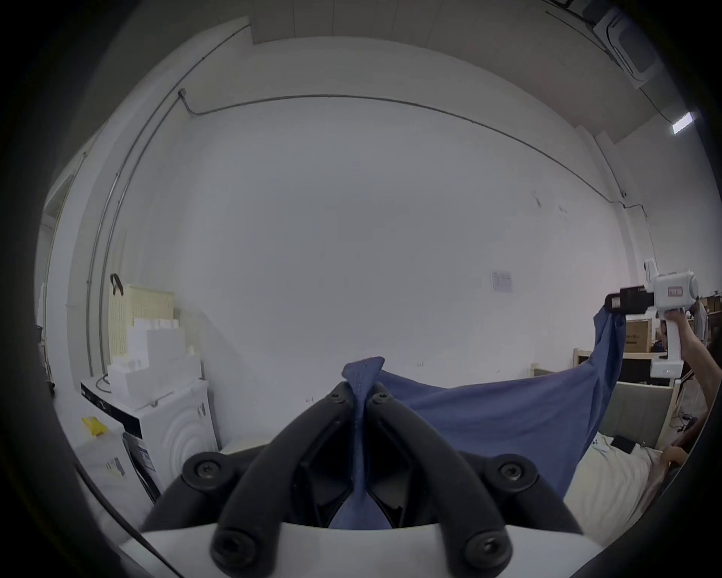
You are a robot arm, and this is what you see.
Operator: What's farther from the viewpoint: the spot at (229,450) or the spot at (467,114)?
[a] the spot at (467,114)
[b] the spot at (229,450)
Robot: a
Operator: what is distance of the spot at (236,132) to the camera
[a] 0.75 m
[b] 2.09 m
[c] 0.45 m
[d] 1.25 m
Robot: d
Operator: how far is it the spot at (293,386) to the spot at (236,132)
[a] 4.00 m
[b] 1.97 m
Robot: b
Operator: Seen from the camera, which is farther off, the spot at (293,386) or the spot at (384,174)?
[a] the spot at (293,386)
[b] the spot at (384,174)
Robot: b
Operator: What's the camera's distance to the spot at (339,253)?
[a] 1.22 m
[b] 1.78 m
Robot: a
